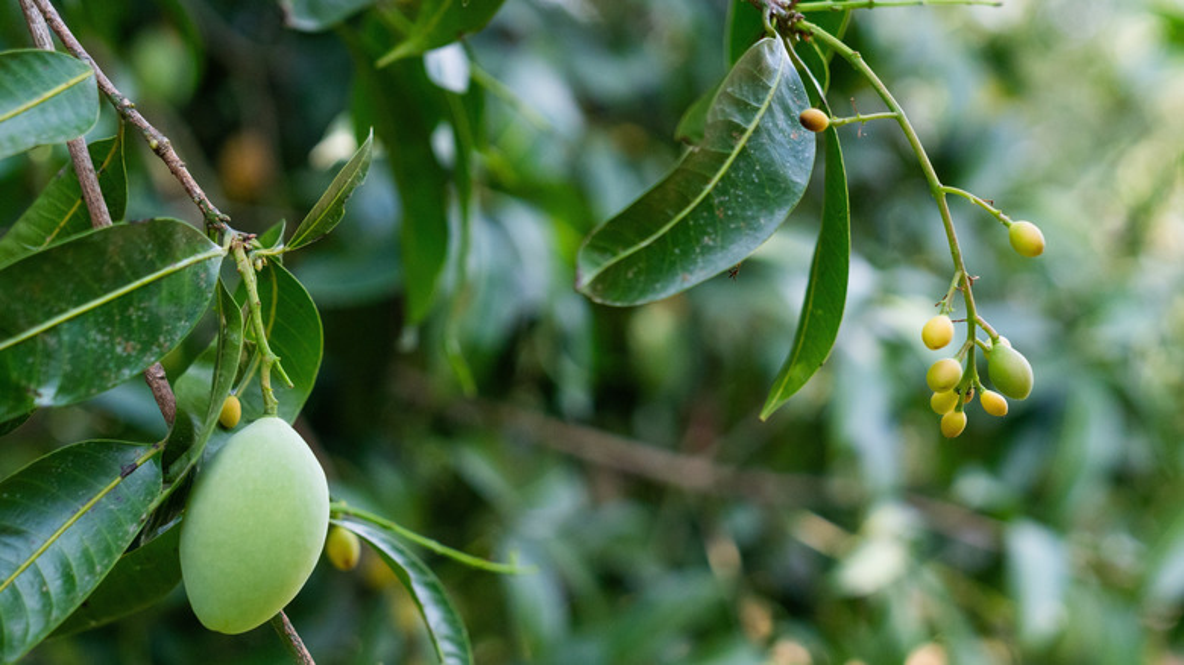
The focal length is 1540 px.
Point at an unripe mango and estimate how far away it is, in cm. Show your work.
Pixel: (254, 527)
Endpoints: (220, 632), (286, 422)
Apparent size = √((286 − 220)² + (632 − 422)²) = 220 px
Real size ≈ 6.7 cm
Distance = focal length × real size ÷ apparent size = 1540 × 6.7 ÷ 220 = 46.9 cm
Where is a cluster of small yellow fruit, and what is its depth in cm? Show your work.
Pixel: (998, 359)
Endpoints: (947, 438), (1032, 223)
Apparent size = √((1032 − 947)² + (438 − 223)²) = 231 px
Real size ≈ 7.8 cm
Distance = focal length × real size ÷ apparent size = 1540 × 7.8 ÷ 231 = 52.0 cm
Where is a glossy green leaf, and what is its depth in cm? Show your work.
Pixel: (821, 286)
Endpoints: (767, 416), (834, 128)
Apparent size = √((834 − 767)² + (416 − 128)²) = 296 px
Real size ≈ 10.6 cm
Distance = focal length × real size ÷ apparent size = 1540 × 10.6 ÷ 296 = 55.1 cm
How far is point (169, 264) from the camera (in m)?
0.474
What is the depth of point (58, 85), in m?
0.486
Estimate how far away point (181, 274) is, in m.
0.476
